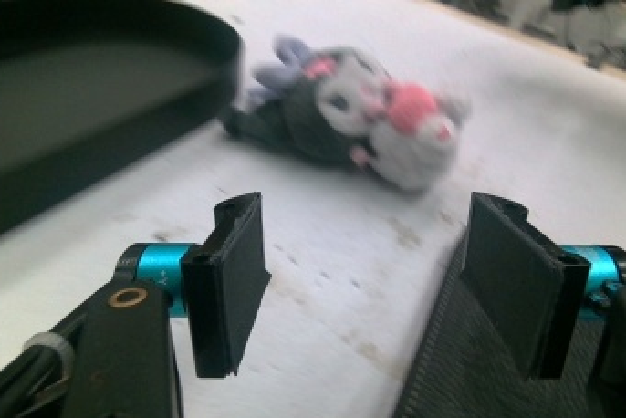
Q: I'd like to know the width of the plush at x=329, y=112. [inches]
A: Close to 2.5in.
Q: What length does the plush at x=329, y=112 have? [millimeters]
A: It's 115mm long.
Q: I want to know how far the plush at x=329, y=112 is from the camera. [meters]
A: It's roughly 0.204m from the lens.
